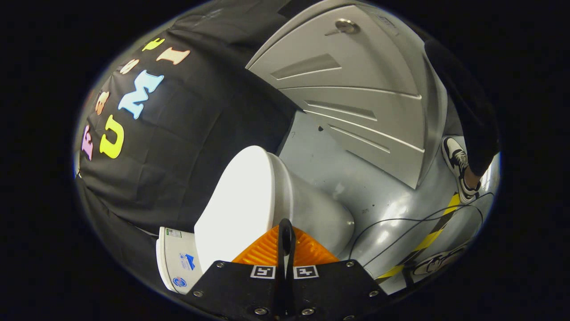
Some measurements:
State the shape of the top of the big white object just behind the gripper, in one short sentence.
It is a rounded, elongated oval.
Tell me how far it is between the grey panelled door at (352,94) and the spot at (294,140). Roughly is fine. Spell it out.
seven hundred seventy-seven millimetres
In terms of depth, which comes first from the camera: the spot at (278,83) or the spot at (184,210)?
the spot at (278,83)
Which has more distance from the camera: the grey panelled door at (352,94) or the spot at (294,140)?
the spot at (294,140)
I need to know: is the spot at (351,89) nearer the camera than the spot at (373,166) is? (yes/no)
yes
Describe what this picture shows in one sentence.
A fisheye view from a gripper with orange fingers shows a white toilet-like fixture, a grey panelled door, a black cloth with colourful letters on it, and someone's shoe on a grey floor.
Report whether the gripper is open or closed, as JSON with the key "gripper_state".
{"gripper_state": "closed"}
